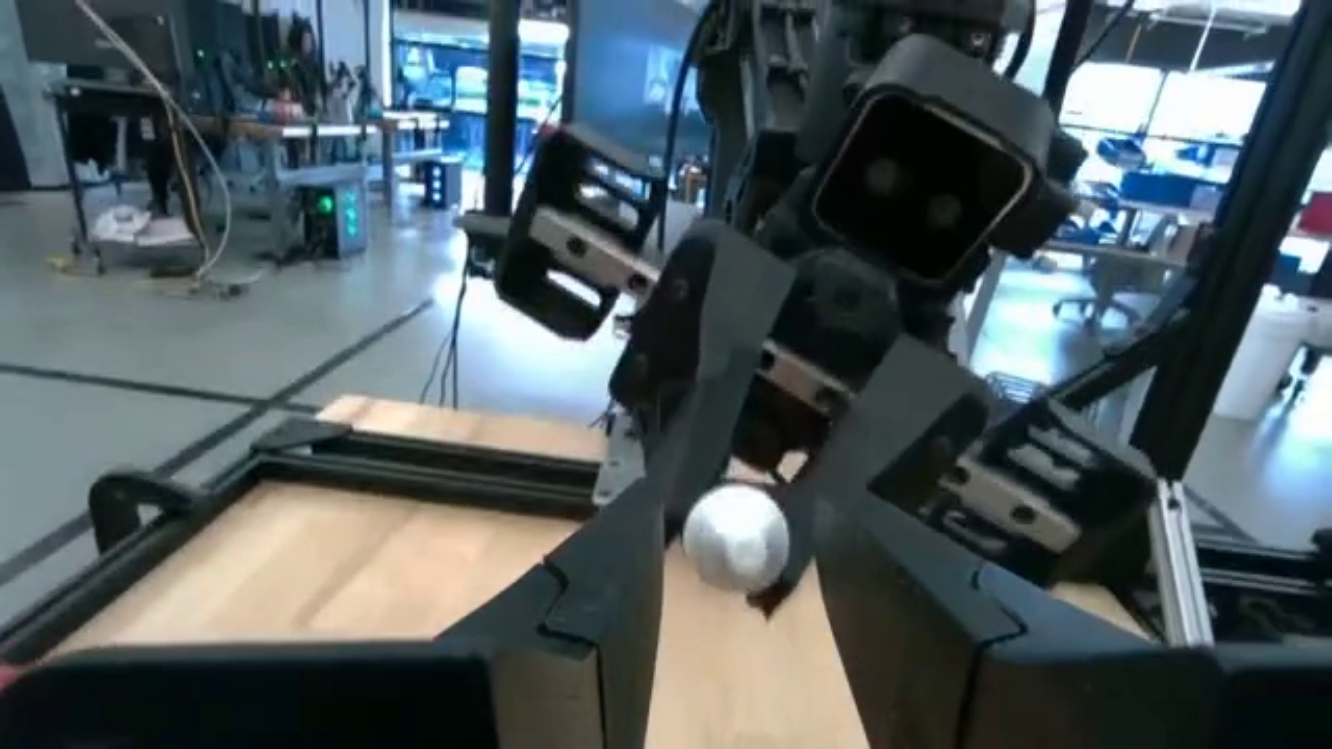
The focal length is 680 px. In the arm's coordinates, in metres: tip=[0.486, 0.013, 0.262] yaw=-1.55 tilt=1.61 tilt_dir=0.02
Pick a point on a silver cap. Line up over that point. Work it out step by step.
Silver cap: pixel (733, 533)
Where the gripper would land: (730, 518)
Error right in the image ≈ 0.001 m
Error up in the image ≈ -0.002 m
Image right, in the arm's axes = (cos(yaw), sin(yaw)) = (cos(-1.55), sin(-1.55)) = (0.021, -1.000)
Image up, in the arm's axes = (-sin(yaw), cos(yaw)) = (1.000, 0.021)
Move = error right * image right + error up * image up = 0.001 * (0.021, -1.000) + (-0.002) * (1.000, 0.021) = (-0.002, -0.001) m
New position = tip + move = (0.486, 0.013) + (-0.002, -0.001) = (0.484, 0.012) m
Length of the move = sqrt((-0.002)^2 + (-0.001)^2) = 0.002 m
Lined up before moving (within 0.02 m)? 0.002 < 0.02, so yes
